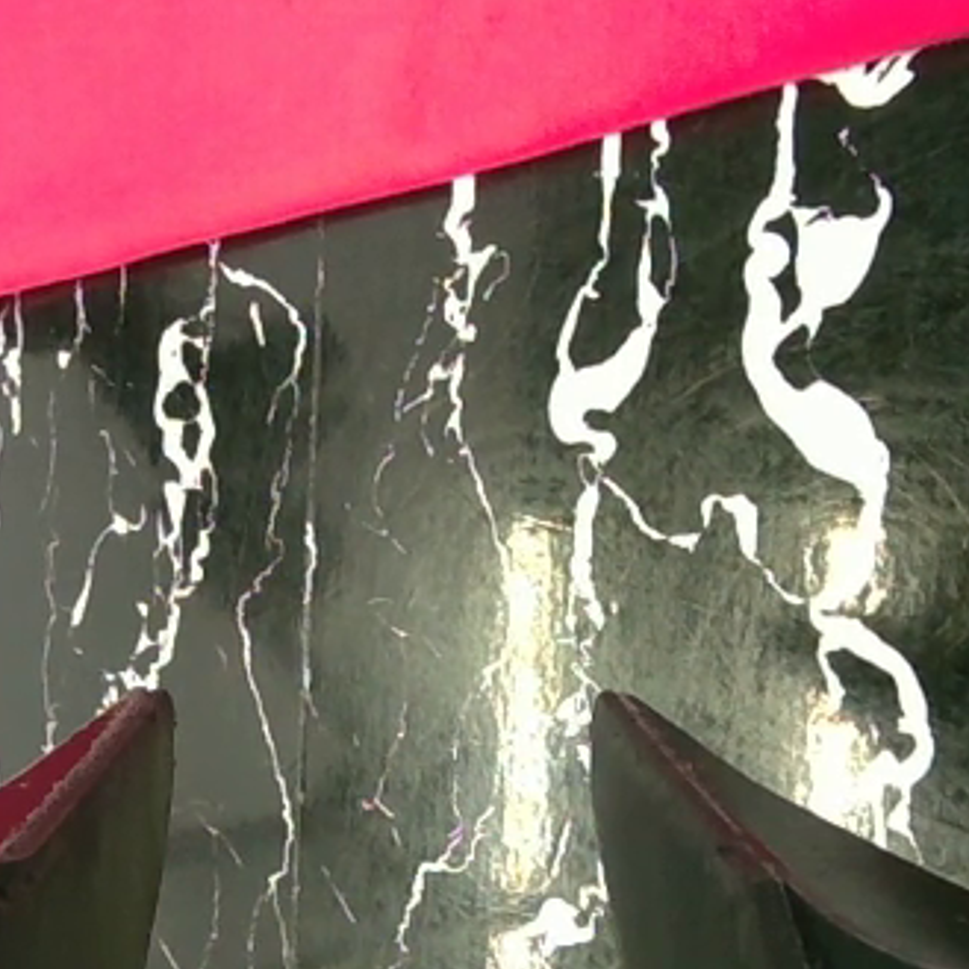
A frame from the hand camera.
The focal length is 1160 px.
Is the red cloth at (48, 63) less than 20 cm from the gripper's fingertips? Nope.
